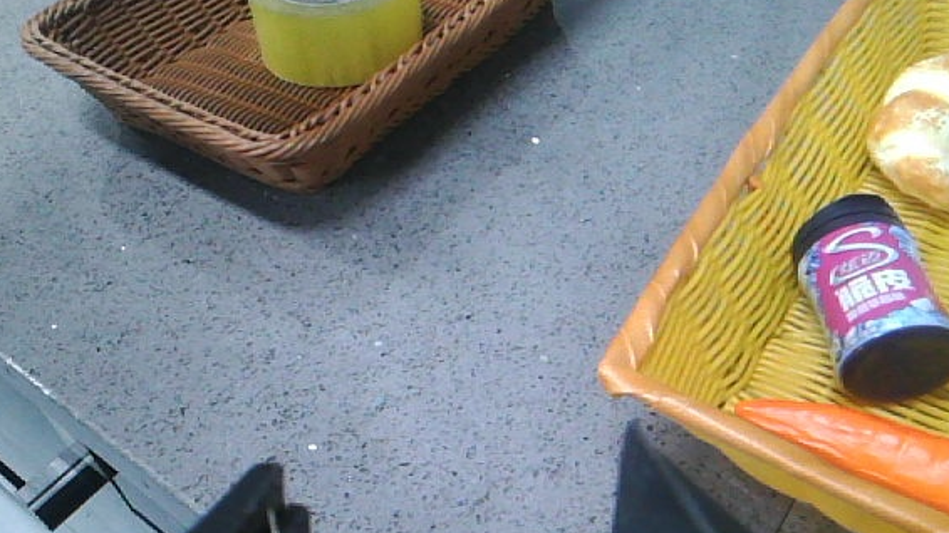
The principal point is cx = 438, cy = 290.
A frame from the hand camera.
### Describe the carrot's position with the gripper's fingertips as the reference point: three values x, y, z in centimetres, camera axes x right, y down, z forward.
(17.0, 3.0, 17.6)

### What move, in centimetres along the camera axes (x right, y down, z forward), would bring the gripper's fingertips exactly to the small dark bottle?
(17.3, -1.0, 20.2)

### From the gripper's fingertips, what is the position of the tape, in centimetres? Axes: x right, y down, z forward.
(-4.8, -20.0, 38.5)

